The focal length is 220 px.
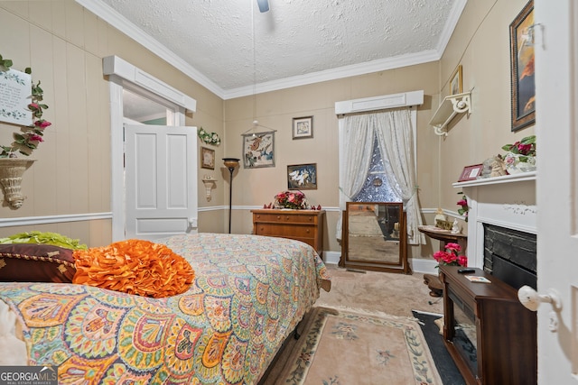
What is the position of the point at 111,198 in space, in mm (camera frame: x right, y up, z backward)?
(-2023, -72, -2496)

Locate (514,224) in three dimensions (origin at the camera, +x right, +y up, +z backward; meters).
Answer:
(1.39, -0.20, -1.35)

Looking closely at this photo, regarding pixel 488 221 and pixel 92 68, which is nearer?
pixel 488 221

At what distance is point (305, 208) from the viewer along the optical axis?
3.63m

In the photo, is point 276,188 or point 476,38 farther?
point 276,188

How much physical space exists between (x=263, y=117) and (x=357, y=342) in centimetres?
364

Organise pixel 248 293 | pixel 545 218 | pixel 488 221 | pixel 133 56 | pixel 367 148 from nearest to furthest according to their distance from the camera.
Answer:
pixel 545 218 → pixel 248 293 → pixel 488 221 → pixel 133 56 → pixel 367 148

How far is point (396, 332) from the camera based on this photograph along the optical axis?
1813 millimetres

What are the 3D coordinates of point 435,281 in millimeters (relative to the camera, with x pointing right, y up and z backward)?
(1601, -975, -2389)

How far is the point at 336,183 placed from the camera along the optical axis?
3643 millimetres

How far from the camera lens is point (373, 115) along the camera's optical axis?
3.42 m

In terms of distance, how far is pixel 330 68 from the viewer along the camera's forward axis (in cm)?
354

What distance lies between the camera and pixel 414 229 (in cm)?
316

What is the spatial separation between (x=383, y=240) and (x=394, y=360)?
197 cm

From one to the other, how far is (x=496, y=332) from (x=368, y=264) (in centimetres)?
227

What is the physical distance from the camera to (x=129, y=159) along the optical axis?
285cm

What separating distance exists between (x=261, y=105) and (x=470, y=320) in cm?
398

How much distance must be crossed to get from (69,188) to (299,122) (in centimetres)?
313

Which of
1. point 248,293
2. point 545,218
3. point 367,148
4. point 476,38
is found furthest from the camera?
point 367,148

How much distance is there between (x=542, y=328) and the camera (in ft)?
2.08

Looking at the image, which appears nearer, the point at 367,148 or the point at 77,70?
the point at 77,70

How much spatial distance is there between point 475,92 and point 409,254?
227cm

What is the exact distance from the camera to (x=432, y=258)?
10.6 ft
